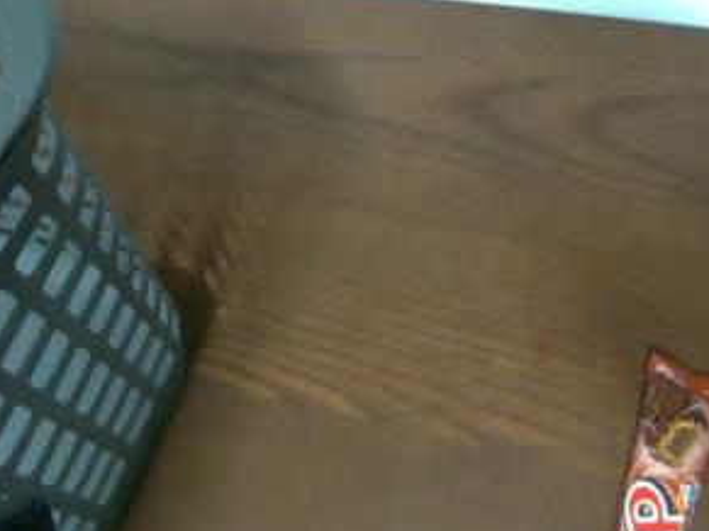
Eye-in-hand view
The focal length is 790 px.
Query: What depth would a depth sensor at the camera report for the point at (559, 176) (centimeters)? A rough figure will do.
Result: About 55 cm
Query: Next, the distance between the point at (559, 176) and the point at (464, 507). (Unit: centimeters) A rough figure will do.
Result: About 24 cm
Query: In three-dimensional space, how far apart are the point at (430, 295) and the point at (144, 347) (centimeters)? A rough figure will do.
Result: About 18 cm
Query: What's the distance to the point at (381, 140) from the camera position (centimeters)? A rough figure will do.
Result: About 60 cm
